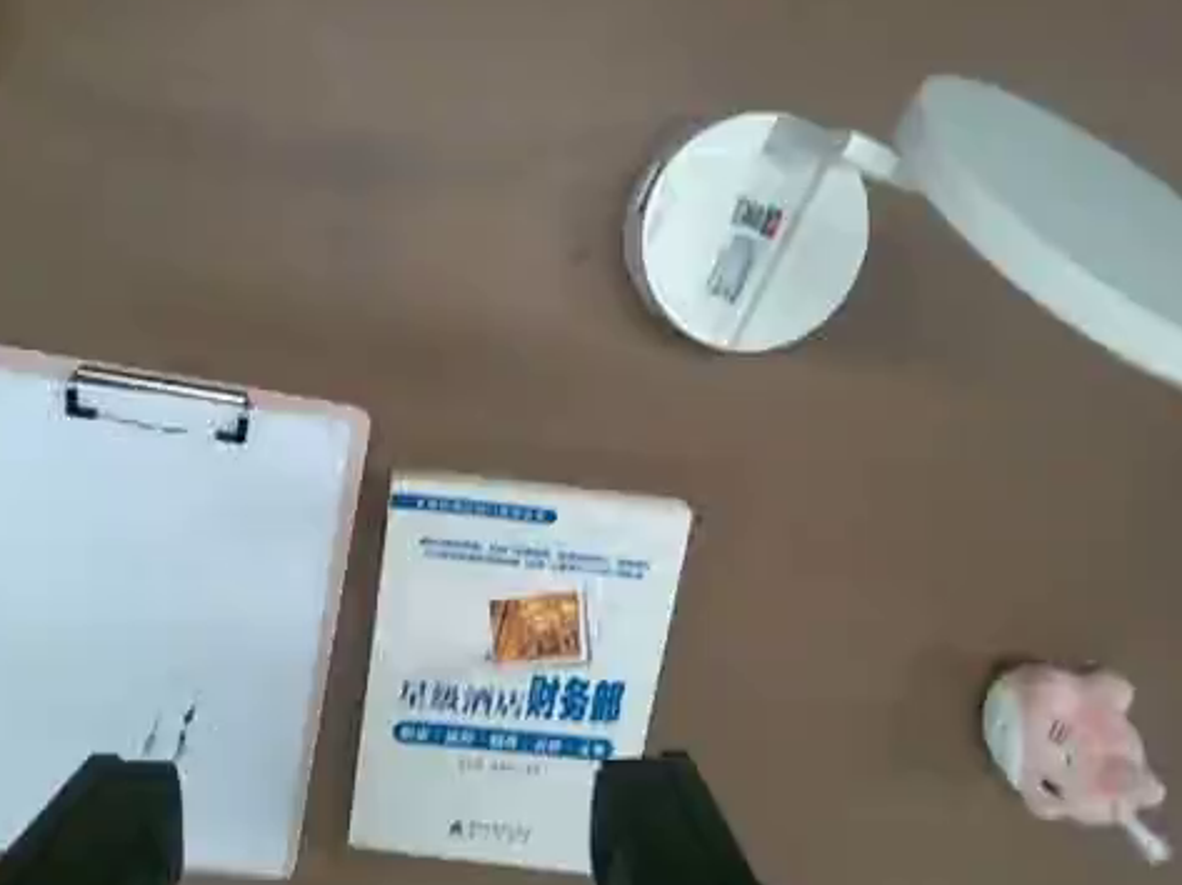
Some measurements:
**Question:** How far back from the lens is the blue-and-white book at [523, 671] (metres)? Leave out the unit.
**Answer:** 0.564

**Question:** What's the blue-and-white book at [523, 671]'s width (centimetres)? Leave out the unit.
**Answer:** 17.0

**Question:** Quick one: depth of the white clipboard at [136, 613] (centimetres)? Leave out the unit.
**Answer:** 54.5

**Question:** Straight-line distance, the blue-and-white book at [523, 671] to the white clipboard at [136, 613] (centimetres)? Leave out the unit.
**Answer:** 22.4

